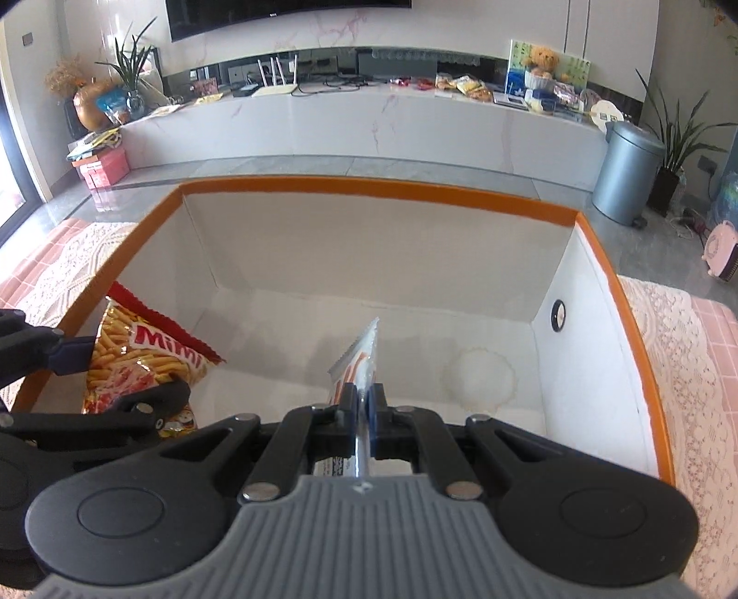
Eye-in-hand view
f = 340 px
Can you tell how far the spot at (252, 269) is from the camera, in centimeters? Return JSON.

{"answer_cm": 27.4}

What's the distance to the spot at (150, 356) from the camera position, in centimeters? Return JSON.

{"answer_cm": 15.3}

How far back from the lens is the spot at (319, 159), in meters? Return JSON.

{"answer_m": 1.395}

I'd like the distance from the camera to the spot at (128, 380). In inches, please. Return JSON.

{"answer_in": 5.4}

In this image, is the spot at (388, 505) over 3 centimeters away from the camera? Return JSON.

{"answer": true}

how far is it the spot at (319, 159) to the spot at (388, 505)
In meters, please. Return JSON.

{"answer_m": 1.529}

